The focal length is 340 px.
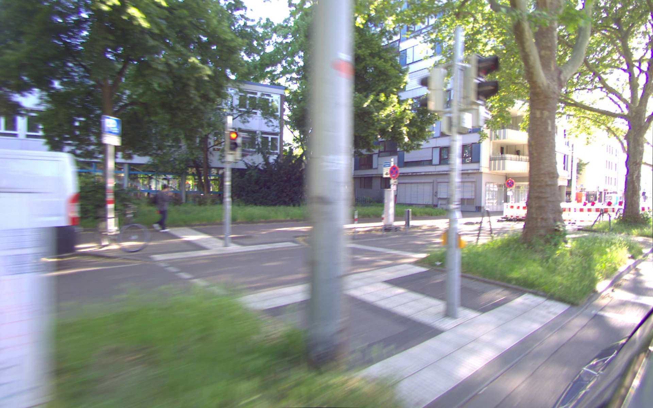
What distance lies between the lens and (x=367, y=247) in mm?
9569

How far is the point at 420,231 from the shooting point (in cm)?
1414

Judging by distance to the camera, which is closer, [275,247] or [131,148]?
[275,247]

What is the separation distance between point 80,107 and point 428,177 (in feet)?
98.9

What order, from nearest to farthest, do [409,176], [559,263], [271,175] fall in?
[559,263] < [271,175] < [409,176]

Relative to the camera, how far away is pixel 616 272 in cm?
643

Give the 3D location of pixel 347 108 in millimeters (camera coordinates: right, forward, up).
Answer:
(200, 2685, 700)

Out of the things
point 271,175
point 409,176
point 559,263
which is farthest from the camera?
point 409,176

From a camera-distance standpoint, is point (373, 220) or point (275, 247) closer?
point (275, 247)

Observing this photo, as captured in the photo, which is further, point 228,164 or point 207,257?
point 228,164

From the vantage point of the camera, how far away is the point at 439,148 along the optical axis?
34633mm

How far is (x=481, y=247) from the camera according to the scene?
23.9 feet

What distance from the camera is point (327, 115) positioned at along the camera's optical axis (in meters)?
2.61

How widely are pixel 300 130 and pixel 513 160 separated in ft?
74.2

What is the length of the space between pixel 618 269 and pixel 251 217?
12434mm

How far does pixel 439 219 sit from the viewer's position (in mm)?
19997

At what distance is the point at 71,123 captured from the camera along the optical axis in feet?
48.3

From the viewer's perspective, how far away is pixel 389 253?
8.36 meters

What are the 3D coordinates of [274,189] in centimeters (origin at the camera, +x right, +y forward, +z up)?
(-400, 2829, 87)

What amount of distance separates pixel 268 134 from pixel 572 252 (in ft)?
97.9

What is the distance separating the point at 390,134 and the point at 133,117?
13.8 m

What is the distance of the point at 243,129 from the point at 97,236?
26450 millimetres

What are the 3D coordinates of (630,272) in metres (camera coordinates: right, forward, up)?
(6.41, 7.02, -1.44)
